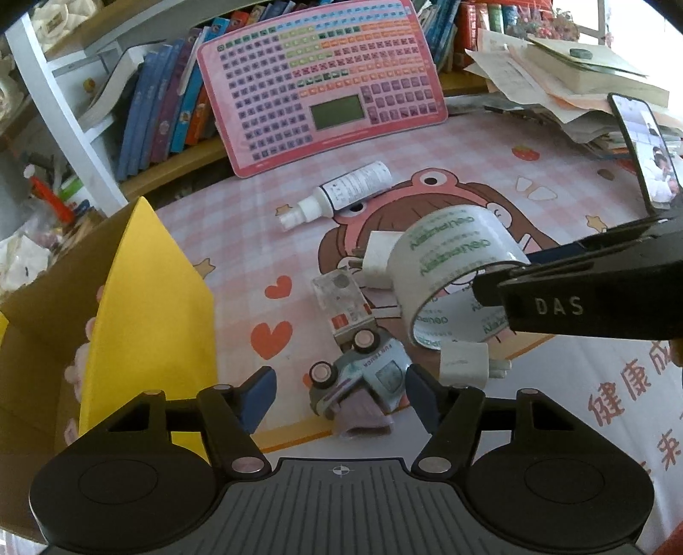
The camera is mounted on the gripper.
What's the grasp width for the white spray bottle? 1.2 inches
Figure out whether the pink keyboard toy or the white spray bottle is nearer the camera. The white spray bottle
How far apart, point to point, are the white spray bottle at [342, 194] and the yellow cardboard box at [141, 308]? 7.9 inches
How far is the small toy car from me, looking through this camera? 6.4 inches
